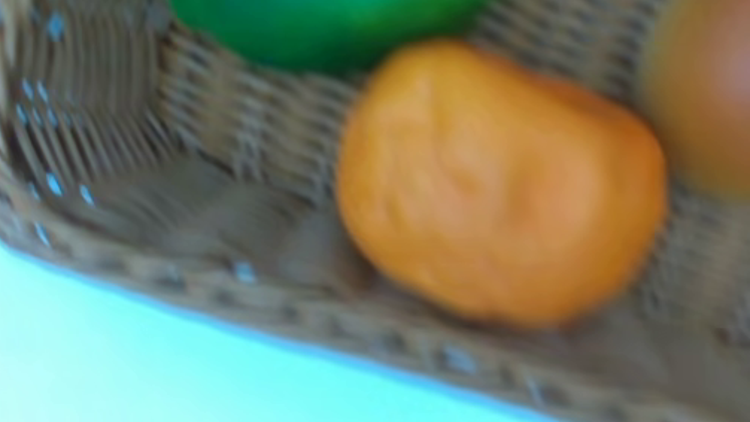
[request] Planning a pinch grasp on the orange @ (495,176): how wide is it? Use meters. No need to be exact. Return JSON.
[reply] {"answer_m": 0.07}
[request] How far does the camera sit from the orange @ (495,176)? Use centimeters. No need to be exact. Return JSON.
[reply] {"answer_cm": 19}
